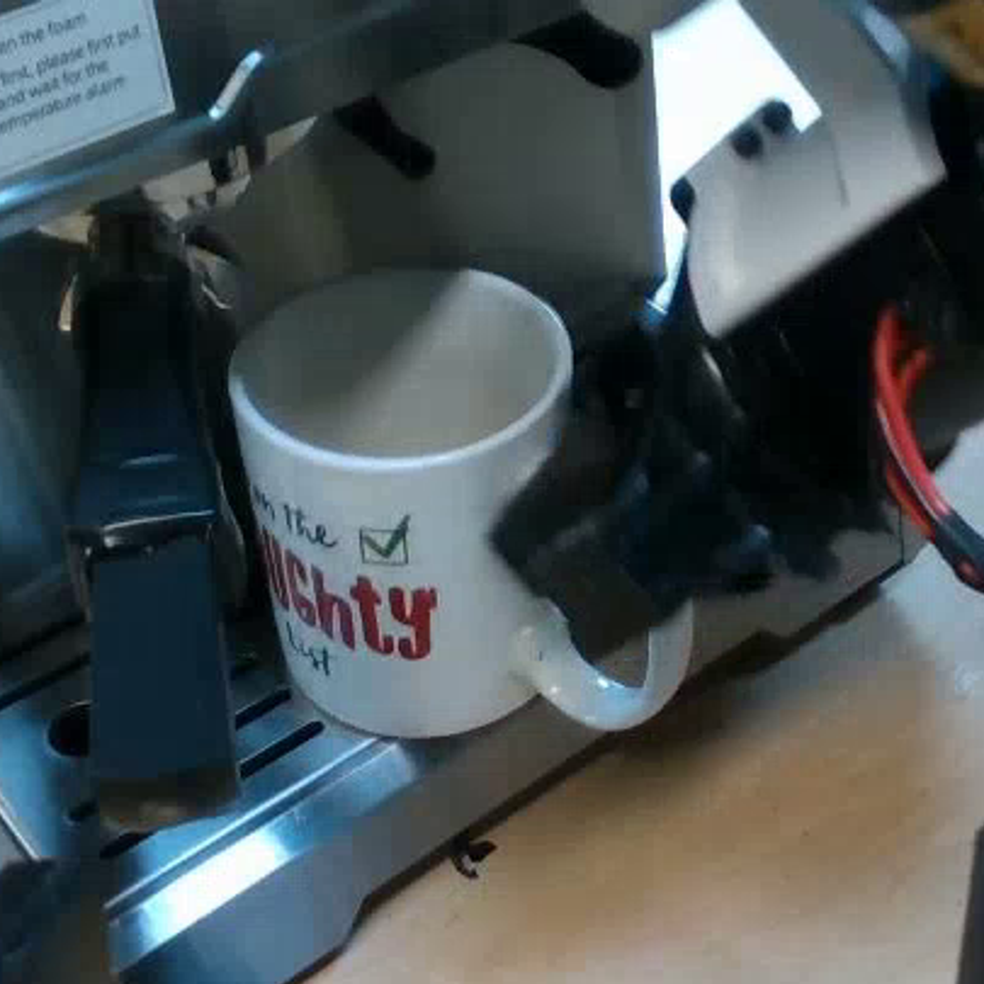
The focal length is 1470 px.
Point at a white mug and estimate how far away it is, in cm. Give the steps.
Pixel: (397, 394)
Endpoints: (409, 270), (504, 714)
Apparent size = sqrt((504 - 409)**2 + (714 - 270)**2) = 454 px
Actual size ~ 11.7 cm
Depth = focal length * actual size / apparent size = 1470 * 11.7 / 454 = 37.9 cm
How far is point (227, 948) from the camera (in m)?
0.365
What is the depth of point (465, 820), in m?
0.404
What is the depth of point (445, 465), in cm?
31.4
